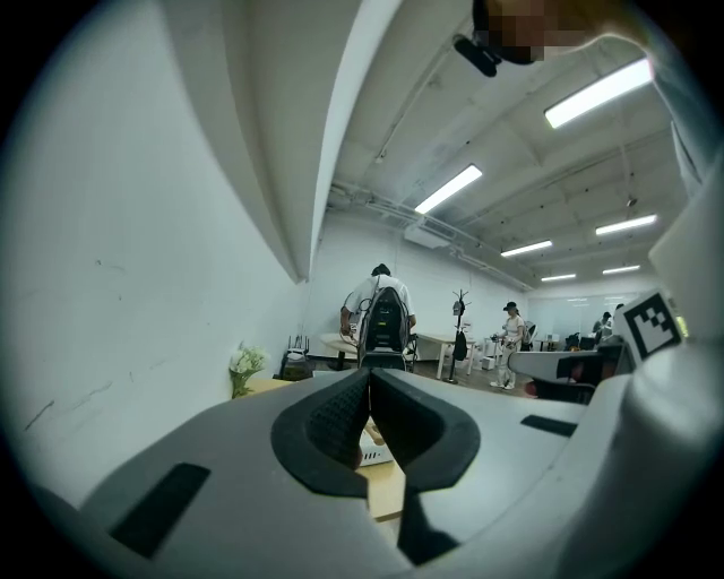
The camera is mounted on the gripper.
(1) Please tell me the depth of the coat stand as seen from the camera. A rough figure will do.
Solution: Roughly 277cm.
